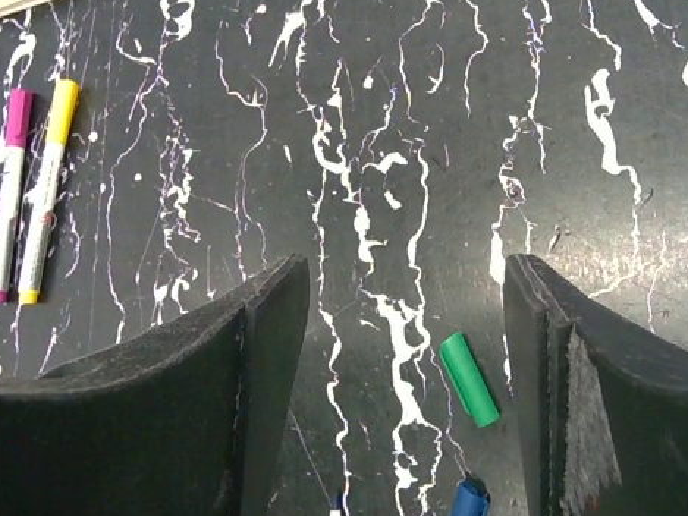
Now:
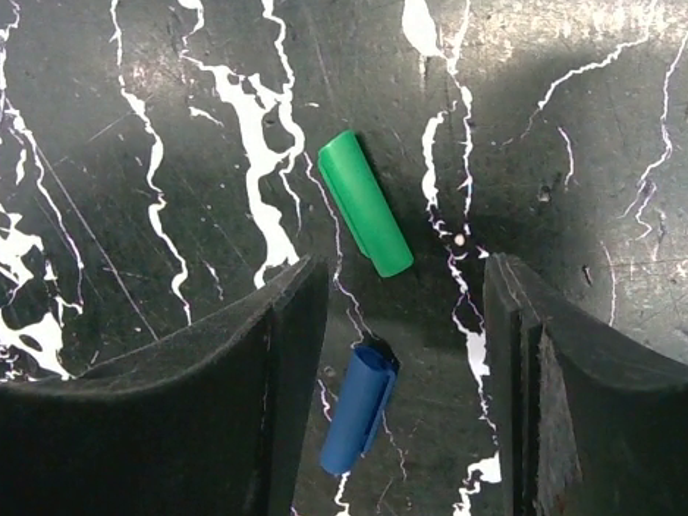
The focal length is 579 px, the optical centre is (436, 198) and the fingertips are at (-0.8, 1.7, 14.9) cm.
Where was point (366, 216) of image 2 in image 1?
[468, 385]
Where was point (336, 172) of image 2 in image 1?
[450, 357]
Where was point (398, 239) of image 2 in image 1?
[488, 401]
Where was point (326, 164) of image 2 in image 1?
[444, 353]
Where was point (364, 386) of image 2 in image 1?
[467, 512]
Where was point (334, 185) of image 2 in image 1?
[449, 366]
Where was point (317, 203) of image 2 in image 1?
[437, 379]
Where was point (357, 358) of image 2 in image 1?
[462, 489]
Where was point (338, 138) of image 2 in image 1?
[451, 337]
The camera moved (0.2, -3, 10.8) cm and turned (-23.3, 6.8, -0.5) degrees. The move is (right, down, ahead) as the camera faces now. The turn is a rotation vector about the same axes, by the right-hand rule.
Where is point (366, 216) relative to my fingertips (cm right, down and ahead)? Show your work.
Same point in image 1: (468, 385)
Lens distortion: small
Without the rotation = (468, 385) rotated by (23.3, -6.8, 0.5) degrees = (398, 143)
Disparity in y = 143 - 216 = -73 px
Pixels from centre = 143 - 198 = -55 px
Depth = (focal length * move down - pixels from centre * move ahead) / disparity = (579 * (-3) - (-55) * 10.8) / (-73) = (-1737 - (-594)) / (-73) = -1143 / (-73) = 15.7 cm
Right of the camera = (x - centre x) * depth / focal length = (366 - 436) * 15.7 / 579 = -1.9 cm
Down from the camera = (y - centre y) * depth / focal length = (216 - 198) * 15.7 / 579 = 0.5 cm
From the fingertips = (right, down, depth) - fingertips = (-1.9, 0.5, 15.7) - (-0.8, 1.7, 14.9) = (-1.1, -1.2, 0.8) cm
Between the fingers? maybe
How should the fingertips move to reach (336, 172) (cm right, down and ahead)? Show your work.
Same point in image 1: (450, 357)
Lens distortion: small
Without the rotation = (450, 357) rotated by (23.3, -6.8, 0.5) degrees = (380, 117)
Disparity in y = 117 - 172 = -55 px
Pixels from centre = 117 - 198 = -81 px
Depth = (focal length * move down - pixels from centre * move ahead) / disparity = (579 * (-3) - (-81) * 10.8) / (-55) = (-1737 - (-874.8)) / (-55) = -862.2 / (-55) = 15.7 cm
Right of the camera = (x - centre x) * depth / focal length = (336 - 436) * 15.7 / 579 = -2.7 cm
Down from the camera = (y - centre y) * depth / focal length = (172 - 198) * 15.7 / 579 = -0.7 cm
From the fingertips = (right, down, depth) - fingertips = (-2.7, -0.7, 15.7) - (-0.8, 1.7, 14.9) = (-1.9, -2.4, 0.8) cm
Between the fingers? no
